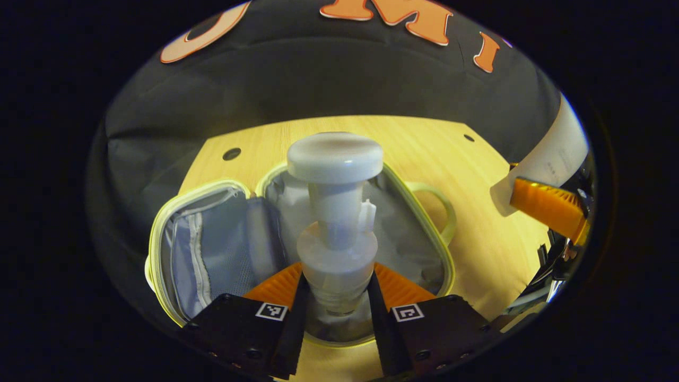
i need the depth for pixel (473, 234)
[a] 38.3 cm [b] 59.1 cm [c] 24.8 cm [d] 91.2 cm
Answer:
c
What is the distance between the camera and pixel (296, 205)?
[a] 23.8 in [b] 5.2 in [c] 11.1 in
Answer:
c
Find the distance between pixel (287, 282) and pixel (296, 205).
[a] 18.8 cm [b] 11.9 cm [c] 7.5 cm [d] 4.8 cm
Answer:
a
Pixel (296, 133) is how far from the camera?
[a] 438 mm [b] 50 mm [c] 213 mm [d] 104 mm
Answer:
a
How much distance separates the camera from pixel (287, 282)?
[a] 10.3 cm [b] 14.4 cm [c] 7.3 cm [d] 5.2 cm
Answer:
a
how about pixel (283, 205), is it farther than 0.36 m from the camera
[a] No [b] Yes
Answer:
a
